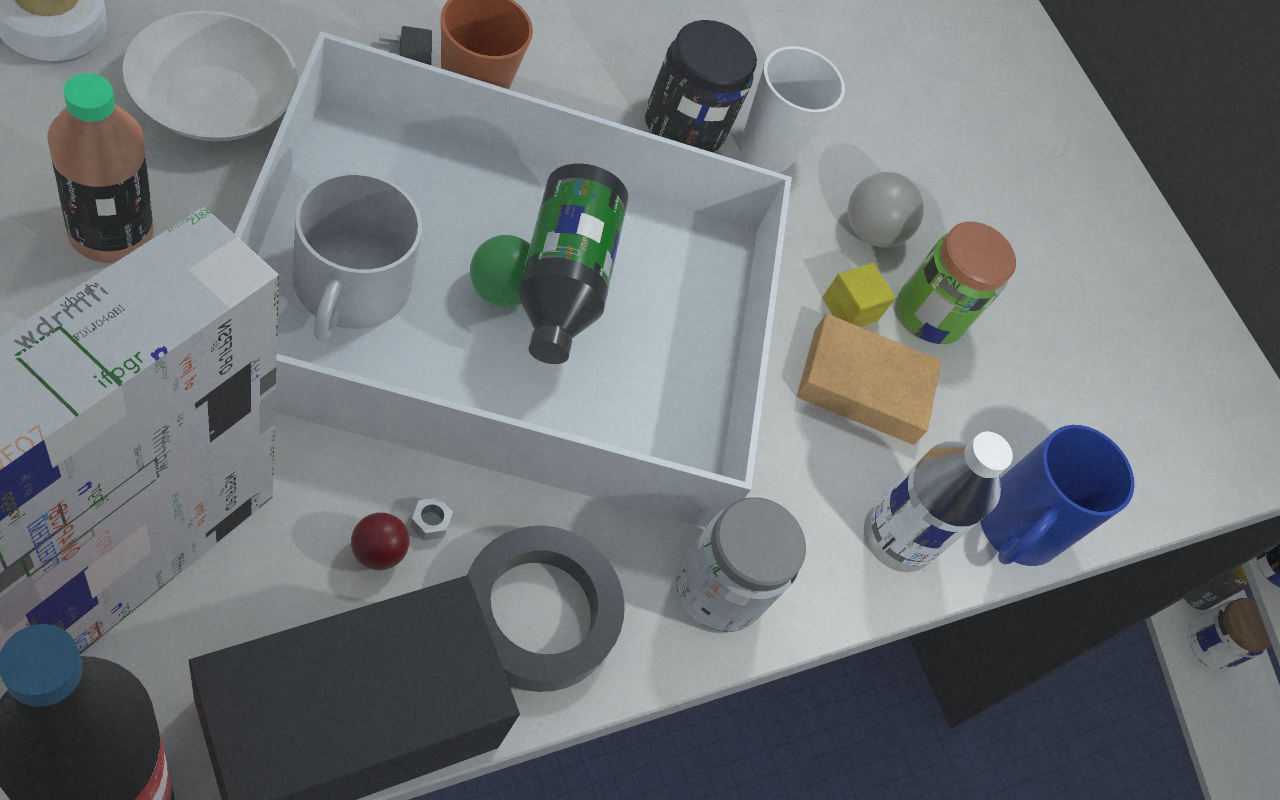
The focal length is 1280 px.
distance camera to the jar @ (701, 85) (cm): 107.9
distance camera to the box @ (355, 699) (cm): 76.3
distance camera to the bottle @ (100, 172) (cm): 86.7
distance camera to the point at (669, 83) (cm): 109.7
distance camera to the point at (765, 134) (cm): 112.8
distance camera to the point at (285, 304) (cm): 97.4
